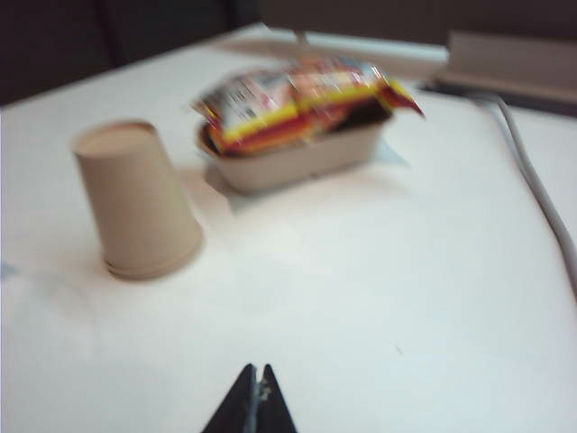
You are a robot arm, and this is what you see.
Who's farther from the camera here, point (x=64, y=50) or point (x=30, y=186)?
Answer: Point (x=64, y=50)
Depth to point (x=298, y=281), please.
Answer: Approx. 283 millimeters
distance camera point (x=403, y=36)
Answer: Approx. 653 millimeters
Farther one, point (x=31, y=217) or point (x=310, y=47)?
Answer: Point (x=310, y=47)
Quick check: how far is point (x=310, y=47) from point (x=372, y=41)?
Answer: Approx. 133 millimeters
Distance from camera to point (x=372, y=41): does it exceed 2000 millimeters? Write 1 for yes and 0 for no.
Answer: 0
Please compute the straight-line distance between point (x=403, y=36) and point (x=30, y=186).
Answer: Approx. 561 millimeters
